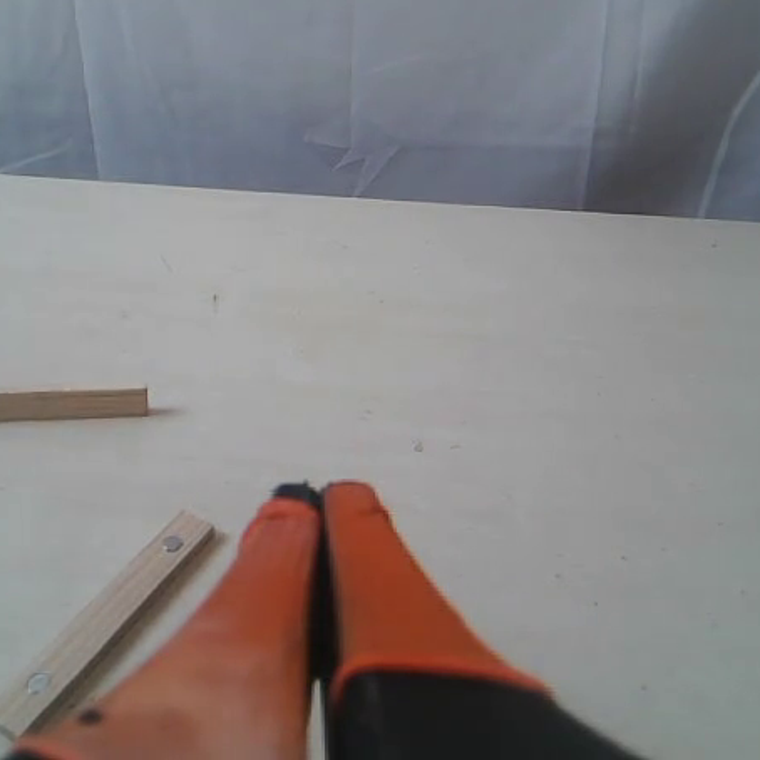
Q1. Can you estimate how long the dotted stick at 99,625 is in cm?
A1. I'd say 11.0cm.

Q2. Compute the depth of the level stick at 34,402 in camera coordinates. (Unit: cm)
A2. It's 41.9cm away.

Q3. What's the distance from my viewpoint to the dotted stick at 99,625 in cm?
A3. The camera is 31.7cm from the dotted stick at 99,625.

